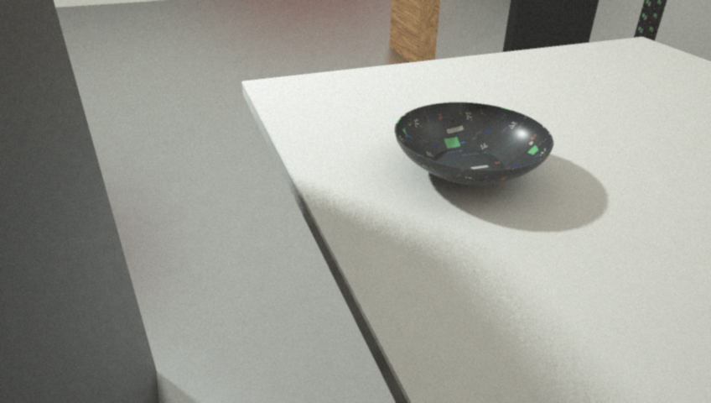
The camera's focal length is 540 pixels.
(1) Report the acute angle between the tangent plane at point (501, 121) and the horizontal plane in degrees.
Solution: 53
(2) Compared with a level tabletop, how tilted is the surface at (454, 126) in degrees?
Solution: 40
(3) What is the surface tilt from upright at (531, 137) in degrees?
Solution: 40
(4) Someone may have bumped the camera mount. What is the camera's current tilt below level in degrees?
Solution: 33
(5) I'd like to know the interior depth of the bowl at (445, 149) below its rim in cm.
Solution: 5.0
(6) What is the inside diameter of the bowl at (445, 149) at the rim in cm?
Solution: 20.0
